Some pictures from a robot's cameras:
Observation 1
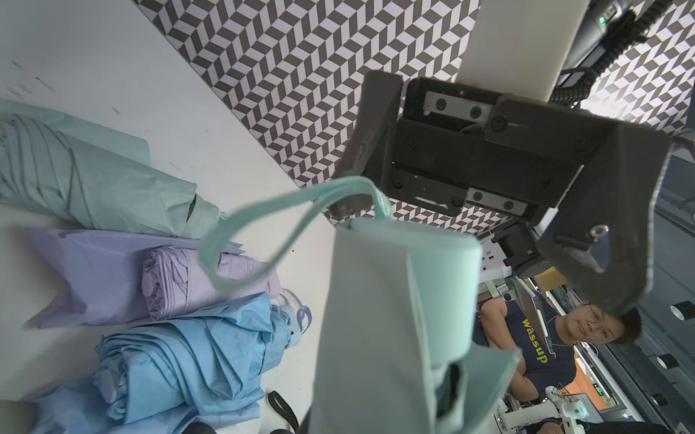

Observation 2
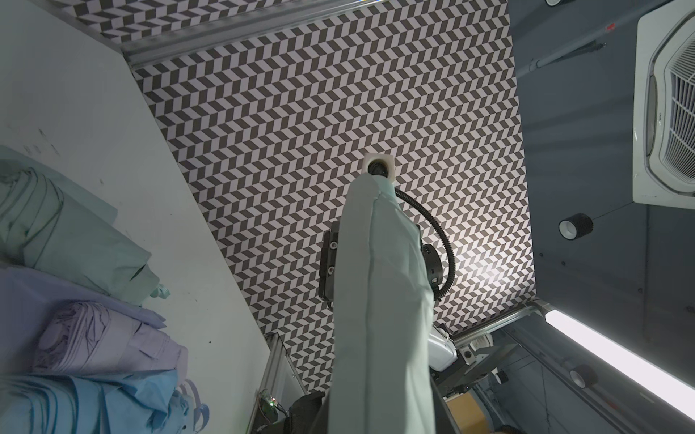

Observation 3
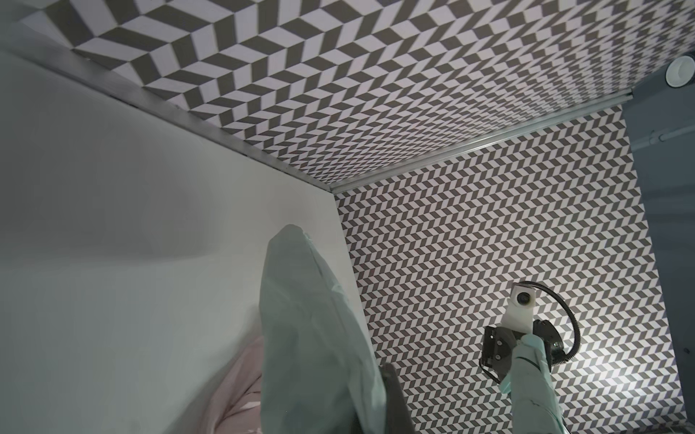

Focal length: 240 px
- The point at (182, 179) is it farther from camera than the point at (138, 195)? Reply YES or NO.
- YES
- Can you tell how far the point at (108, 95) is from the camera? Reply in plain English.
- It's 20.8 centimeters away.
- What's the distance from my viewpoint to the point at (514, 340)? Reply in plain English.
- Estimated at 40.4 centimeters.
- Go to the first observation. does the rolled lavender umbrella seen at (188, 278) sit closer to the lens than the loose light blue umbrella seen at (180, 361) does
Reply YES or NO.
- NO
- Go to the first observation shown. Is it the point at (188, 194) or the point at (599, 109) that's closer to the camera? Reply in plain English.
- I'd say the point at (188, 194).
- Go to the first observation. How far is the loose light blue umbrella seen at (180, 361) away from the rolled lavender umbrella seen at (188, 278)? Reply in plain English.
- 7.9 centimeters
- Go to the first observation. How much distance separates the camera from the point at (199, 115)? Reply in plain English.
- About 41.1 centimeters.
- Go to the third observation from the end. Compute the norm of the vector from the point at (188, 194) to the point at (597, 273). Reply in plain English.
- I get 32.6 centimeters.
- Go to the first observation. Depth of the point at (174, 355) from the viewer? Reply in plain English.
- Estimated at 19.5 centimeters.
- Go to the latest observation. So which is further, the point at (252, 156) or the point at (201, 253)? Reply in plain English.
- My answer is the point at (252, 156).
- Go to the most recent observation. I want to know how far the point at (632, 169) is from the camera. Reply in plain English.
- About 72.9 centimeters from the camera.
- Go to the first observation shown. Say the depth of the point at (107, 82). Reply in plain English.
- Around 30.2 centimeters.
